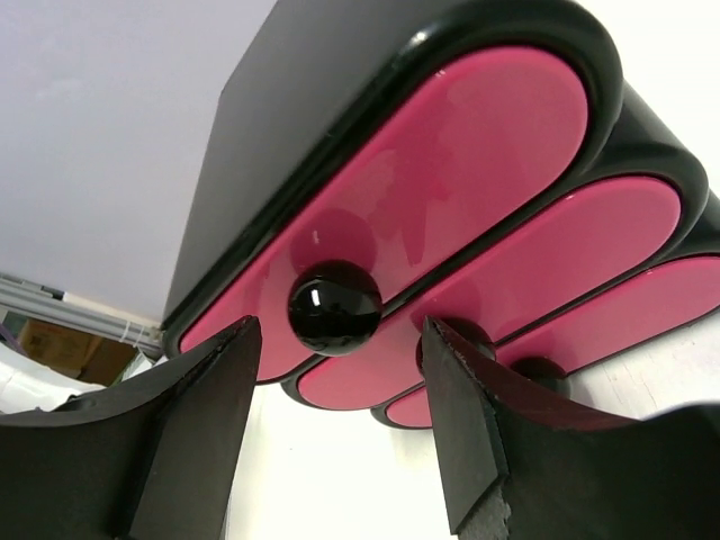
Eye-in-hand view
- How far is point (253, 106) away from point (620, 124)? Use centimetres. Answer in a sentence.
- It comes to 14.2 cm.
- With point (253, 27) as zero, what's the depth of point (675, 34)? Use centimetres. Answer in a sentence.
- That's about -22.9 cm.
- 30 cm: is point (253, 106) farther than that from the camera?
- No
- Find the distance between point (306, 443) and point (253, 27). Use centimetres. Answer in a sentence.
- The distance is about 44.2 cm.
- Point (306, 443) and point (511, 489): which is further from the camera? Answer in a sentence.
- That's point (306, 443).
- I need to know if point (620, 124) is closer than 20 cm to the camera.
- Yes
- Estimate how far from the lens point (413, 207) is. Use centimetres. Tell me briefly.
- About 12.7 cm from the camera.
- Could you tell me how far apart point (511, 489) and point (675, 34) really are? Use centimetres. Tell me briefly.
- Straight line: 30.6 cm.
